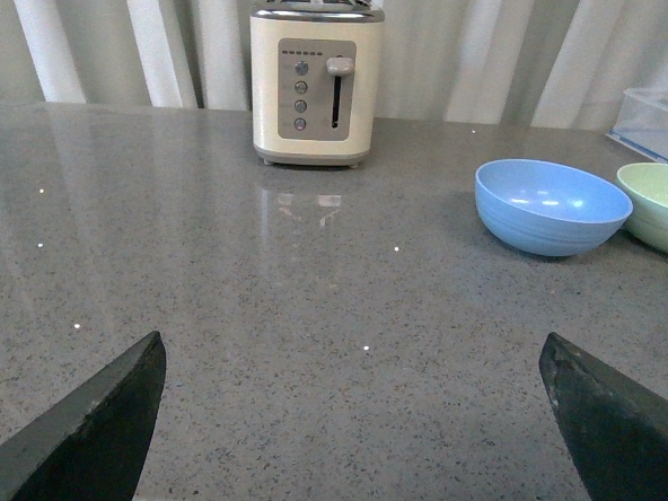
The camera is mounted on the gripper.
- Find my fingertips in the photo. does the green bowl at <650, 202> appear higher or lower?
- higher
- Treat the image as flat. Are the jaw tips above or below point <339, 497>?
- above
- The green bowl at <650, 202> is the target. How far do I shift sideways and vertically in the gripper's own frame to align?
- right: 31.0 centimetres; down: 9.5 centimetres
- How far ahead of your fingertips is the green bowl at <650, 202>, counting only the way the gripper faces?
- 30.2 centimetres
